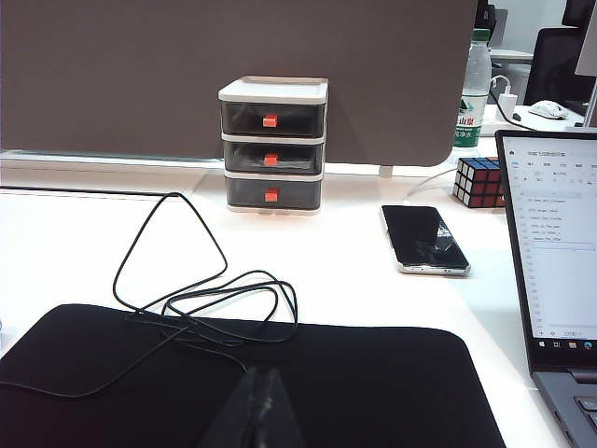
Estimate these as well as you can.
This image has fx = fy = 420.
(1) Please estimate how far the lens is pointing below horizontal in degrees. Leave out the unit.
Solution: 26
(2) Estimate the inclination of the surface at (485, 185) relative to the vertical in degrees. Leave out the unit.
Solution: 2
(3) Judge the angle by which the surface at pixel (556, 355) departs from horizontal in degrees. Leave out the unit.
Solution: 43
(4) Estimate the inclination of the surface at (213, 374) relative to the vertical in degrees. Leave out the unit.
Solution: 89
